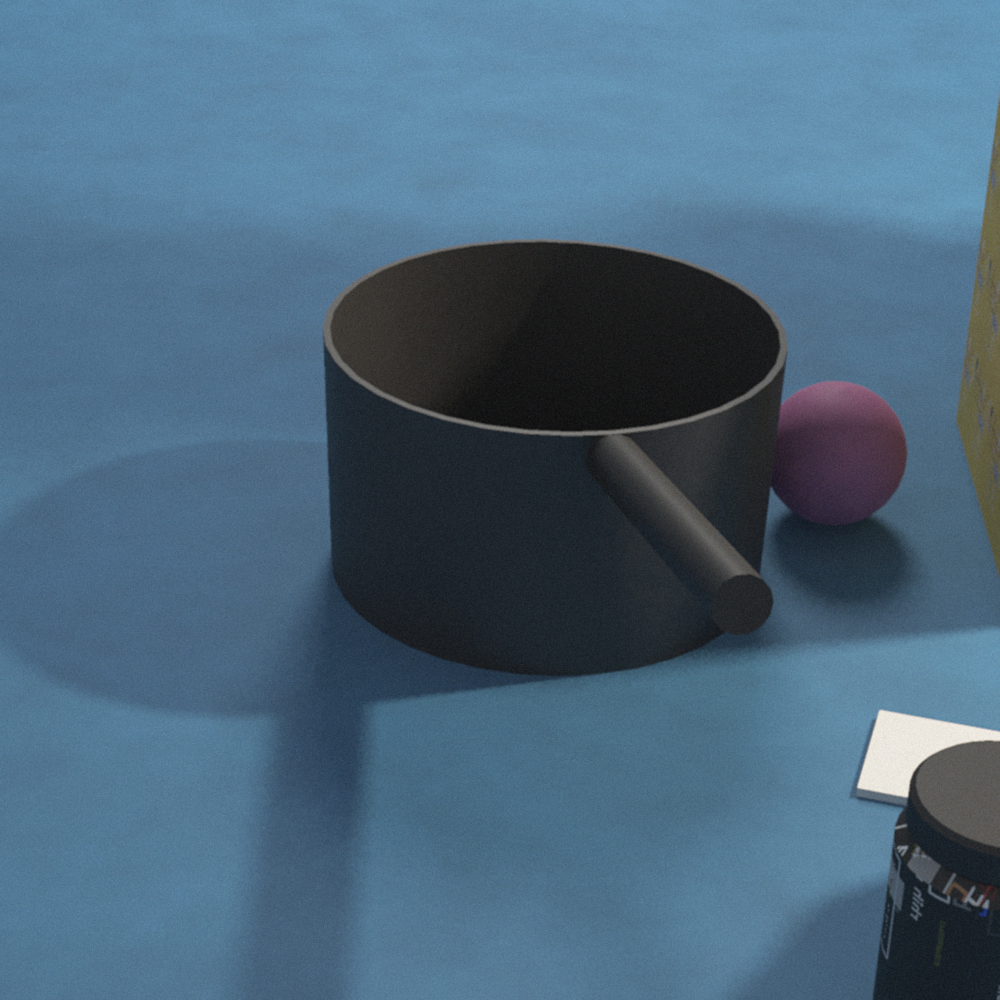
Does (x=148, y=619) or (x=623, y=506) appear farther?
(x=148, y=619)

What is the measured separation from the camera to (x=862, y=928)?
2.871ft

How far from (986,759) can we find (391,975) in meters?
0.221

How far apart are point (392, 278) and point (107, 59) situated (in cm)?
66.3

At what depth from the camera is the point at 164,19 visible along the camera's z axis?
177.4 centimetres

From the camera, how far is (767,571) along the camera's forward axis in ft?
3.598

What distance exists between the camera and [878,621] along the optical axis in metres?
1.061

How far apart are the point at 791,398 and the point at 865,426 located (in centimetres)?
4.1

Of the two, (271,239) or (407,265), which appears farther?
(271,239)

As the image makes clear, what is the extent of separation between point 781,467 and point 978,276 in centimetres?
16.1

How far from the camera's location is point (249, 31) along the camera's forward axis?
1.755 metres

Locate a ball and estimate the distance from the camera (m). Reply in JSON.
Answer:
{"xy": [837, 453], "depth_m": 1.095}

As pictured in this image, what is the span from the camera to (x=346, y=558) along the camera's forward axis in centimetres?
105.2

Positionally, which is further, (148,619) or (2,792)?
(148,619)

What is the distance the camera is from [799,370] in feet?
4.207

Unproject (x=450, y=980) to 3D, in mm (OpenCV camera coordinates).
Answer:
(-17, 167, 844)

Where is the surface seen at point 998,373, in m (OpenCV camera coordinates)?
(0.231, -0.058, 1.121)

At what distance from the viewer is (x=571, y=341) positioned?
1.152 metres
